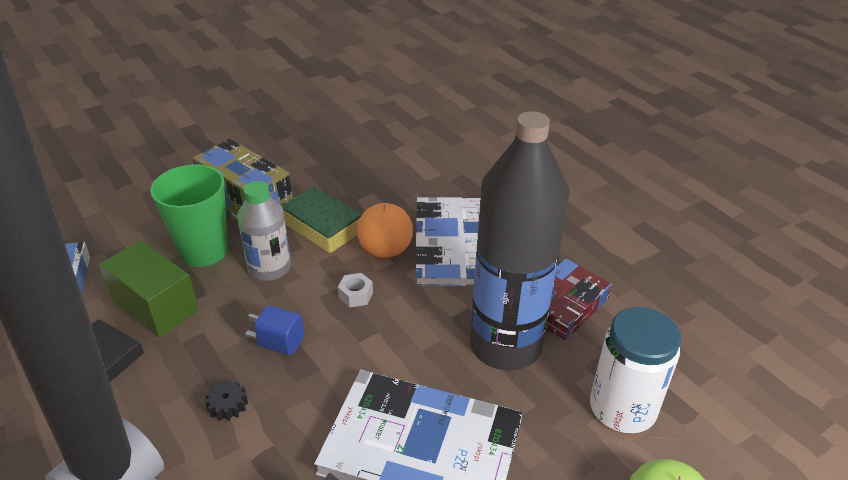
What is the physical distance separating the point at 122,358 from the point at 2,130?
530mm

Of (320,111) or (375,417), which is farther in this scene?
(320,111)

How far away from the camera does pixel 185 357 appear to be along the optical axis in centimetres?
87.5

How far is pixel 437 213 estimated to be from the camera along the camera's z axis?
1063mm

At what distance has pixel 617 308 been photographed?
943 mm

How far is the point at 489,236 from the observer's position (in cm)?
75.4

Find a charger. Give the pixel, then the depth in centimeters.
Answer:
[277, 330], 85.3 centimeters

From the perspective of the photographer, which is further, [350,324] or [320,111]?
[320,111]

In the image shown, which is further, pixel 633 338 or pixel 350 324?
pixel 350 324

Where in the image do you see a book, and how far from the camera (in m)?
(417, 434), 0.775 m

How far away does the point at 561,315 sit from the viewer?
89.3cm

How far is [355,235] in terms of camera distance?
1.040 metres

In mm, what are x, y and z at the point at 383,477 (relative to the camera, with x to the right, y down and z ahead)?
(-40, 235, 737)

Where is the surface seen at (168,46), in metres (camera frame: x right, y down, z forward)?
(-0.505, -0.383, 1.473)

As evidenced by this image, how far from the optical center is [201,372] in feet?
2.816

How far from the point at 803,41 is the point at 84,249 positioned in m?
1.399

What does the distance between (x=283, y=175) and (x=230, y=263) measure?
0.140 m

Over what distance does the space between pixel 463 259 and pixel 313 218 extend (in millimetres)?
214

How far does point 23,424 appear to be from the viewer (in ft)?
2.633
